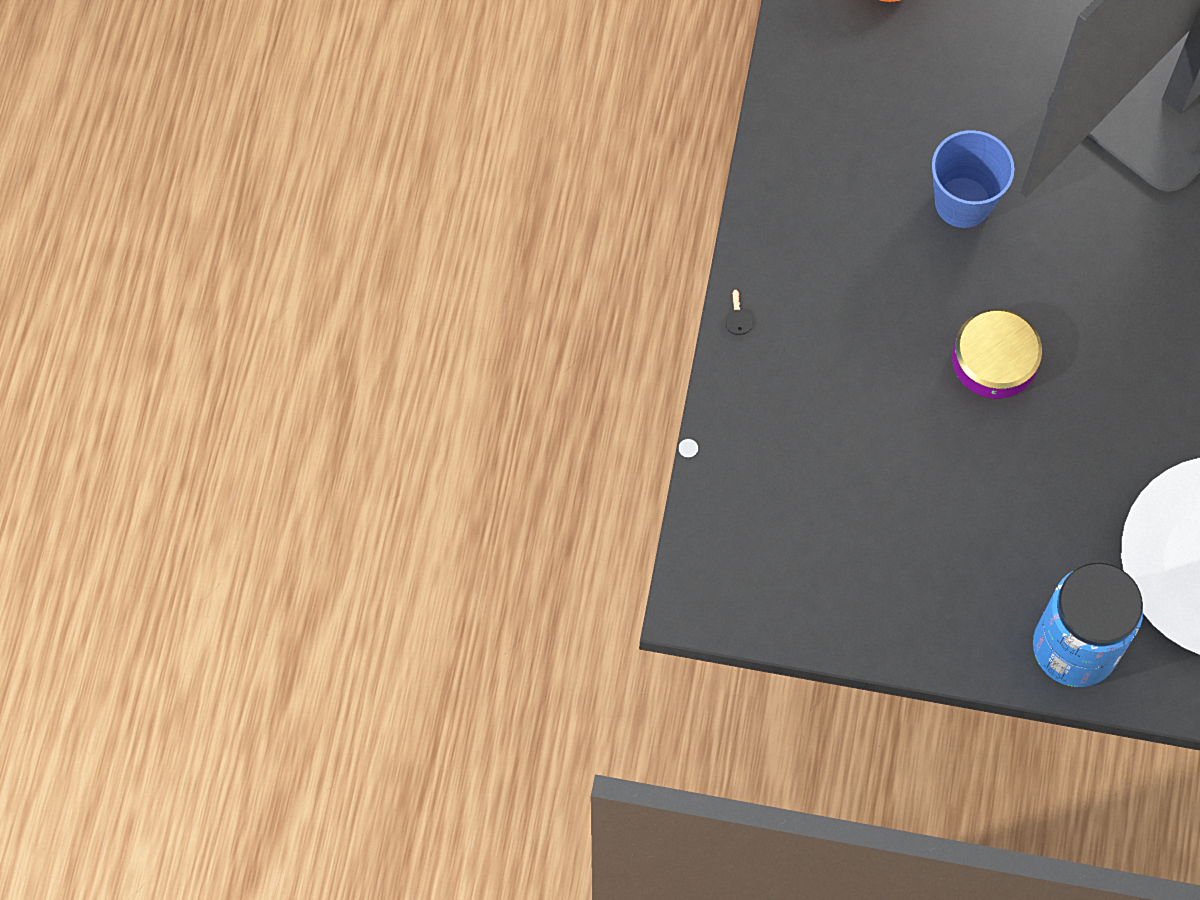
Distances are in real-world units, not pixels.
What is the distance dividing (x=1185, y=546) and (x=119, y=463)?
4.620 feet

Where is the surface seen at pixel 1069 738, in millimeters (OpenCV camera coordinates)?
(567, 349, 3263)

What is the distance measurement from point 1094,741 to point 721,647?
854 mm

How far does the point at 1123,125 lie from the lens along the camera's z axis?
9.061ft

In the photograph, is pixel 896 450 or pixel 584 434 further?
pixel 584 434

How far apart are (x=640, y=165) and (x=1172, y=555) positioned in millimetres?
1160

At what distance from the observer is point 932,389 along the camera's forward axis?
266.9 centimetres

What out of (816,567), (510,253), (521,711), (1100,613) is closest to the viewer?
(1100,613)

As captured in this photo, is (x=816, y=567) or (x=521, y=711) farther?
(x=521, y=711)

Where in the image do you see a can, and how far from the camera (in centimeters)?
(997, 353), 264.5 centimeters

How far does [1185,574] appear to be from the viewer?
2.597 meters

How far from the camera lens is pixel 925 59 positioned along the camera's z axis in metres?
2.800

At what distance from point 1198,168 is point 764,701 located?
2.941ft

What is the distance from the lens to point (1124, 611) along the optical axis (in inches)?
96.04

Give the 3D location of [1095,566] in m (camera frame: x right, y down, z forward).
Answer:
(0.450, 0.106, 2.455)

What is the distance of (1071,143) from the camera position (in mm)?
2573

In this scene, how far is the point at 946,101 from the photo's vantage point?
2783mm

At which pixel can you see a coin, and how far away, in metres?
[688, 448], 2.645 metres

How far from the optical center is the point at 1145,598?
2.574m
